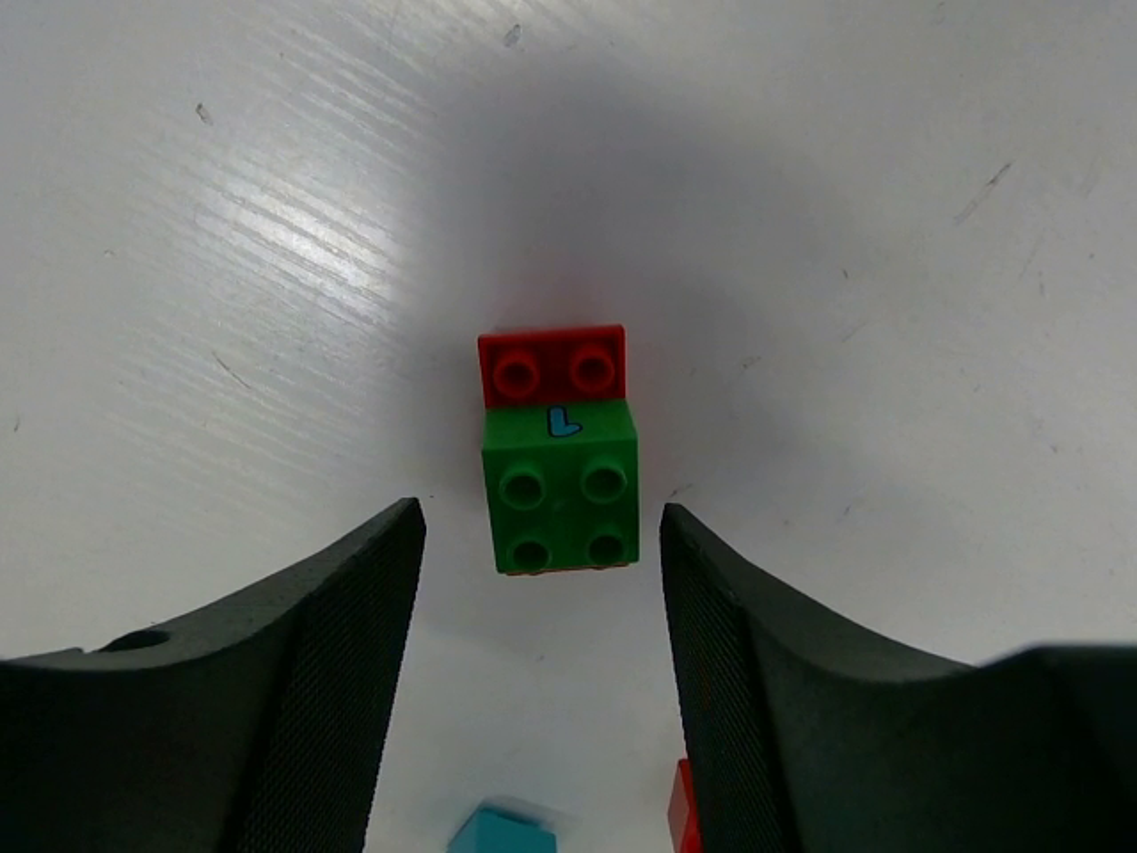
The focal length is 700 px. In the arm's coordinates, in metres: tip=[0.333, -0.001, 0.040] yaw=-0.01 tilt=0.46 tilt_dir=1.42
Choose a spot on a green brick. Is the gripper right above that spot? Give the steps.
Green brick: pixel (560, 484)
Where the gripper would land: (538, 513)
Error right in the picture ≈ 0.004 m
Error up in the picture ≈ 0.010 m
Picture right, in the arm's axes = (cos(yaw), sin(yaw)) = (cos(-0.01), sin(-0.01)) = (1.000, -0.010)
Picture up, in the arm's axes = (-sin(yaw), cos(yaw)) = (0.010, 1.000)
Move = error right · picture right + error up · picture up = 0.004 · (1.000, -0.010) + 0.010 · (0.010, 1.000) = (0.004, 0.010) m
New position = tip + move = (0.333, -0.001) + (0.004, 0.010) = (0.337, 0.009) m
Length of the move = √(0.004² + 0.010²) = 0.011 m
Lined up (within 0.02 m)? 0.011 < 0.02, so yes
